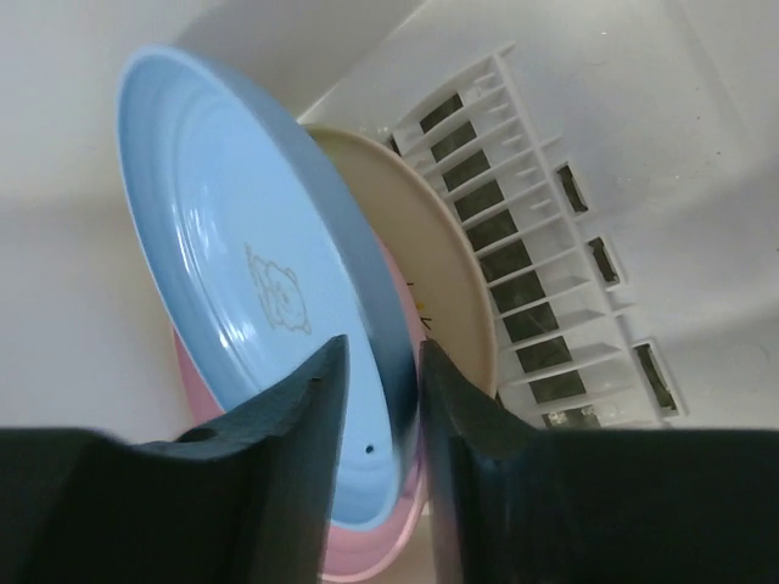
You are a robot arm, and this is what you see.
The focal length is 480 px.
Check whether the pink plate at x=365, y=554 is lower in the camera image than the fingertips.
yes
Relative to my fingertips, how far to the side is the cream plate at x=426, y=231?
right: 17 mm
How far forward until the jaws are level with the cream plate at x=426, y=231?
70 mm
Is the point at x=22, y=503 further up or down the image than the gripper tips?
down
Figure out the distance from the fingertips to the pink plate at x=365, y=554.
112 mm
